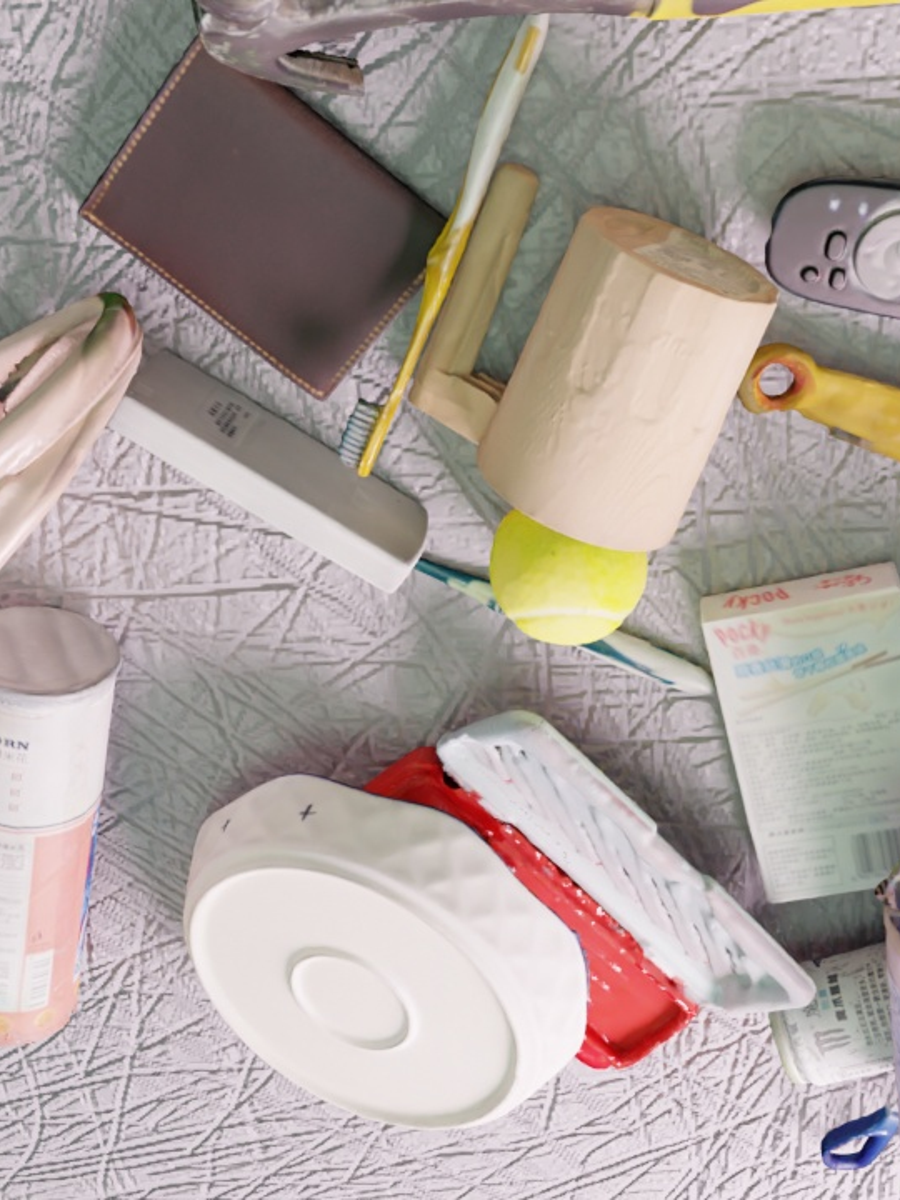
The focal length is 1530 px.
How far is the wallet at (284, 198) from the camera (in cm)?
59.3
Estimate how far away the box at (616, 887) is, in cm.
71.4
